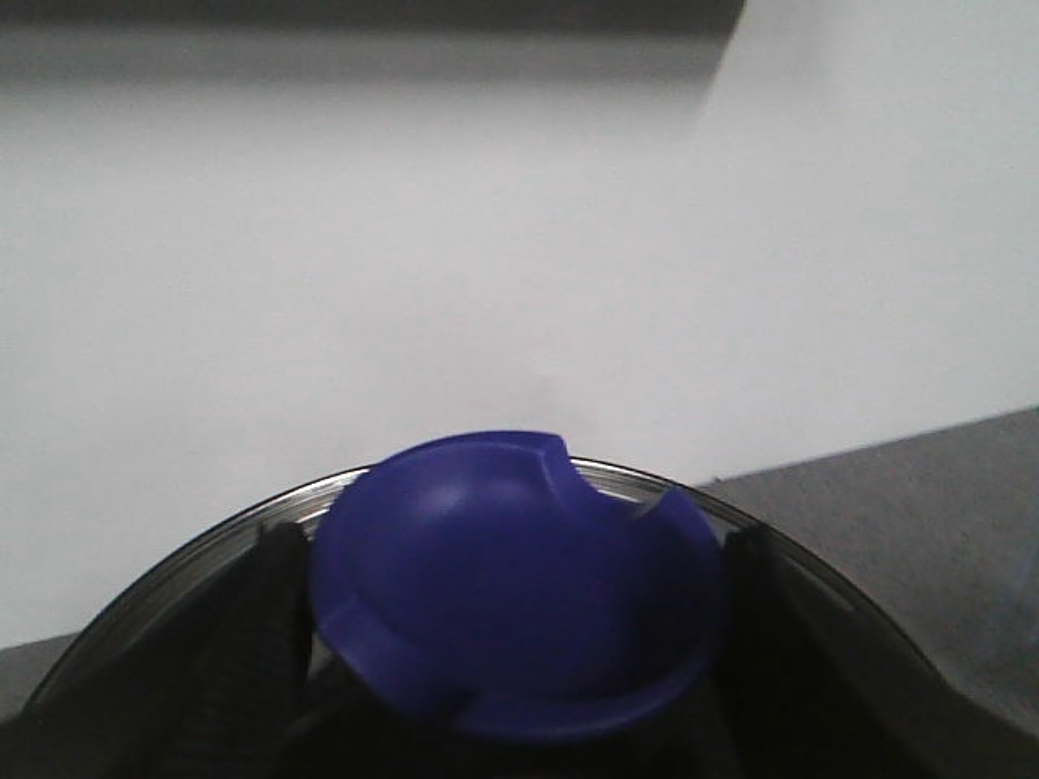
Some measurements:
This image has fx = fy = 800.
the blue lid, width about 2.2 inches
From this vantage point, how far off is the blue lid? about 4.7 inches
